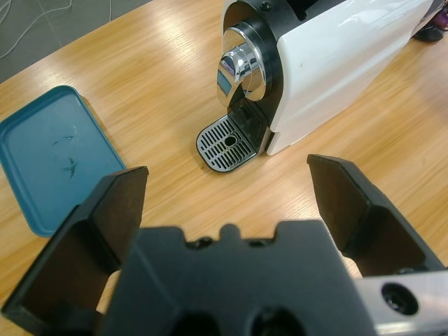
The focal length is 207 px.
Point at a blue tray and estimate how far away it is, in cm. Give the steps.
Position in the image: (48, 161)
Opposite edges: (11, 188), (101, 130)
Size in pixels = √((101 - 11)² + (188 - 130)²) = 107 px
Actual size ≈ 17.0 cm
Depth = focal length × actual size / size in pixels = 207 × 17.0 / 107 = 32.9 cm
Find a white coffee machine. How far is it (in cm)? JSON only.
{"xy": [336, 63], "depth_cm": 18.1}
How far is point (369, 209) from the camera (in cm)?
7.3
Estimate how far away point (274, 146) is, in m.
0.30
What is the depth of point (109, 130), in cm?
36.2
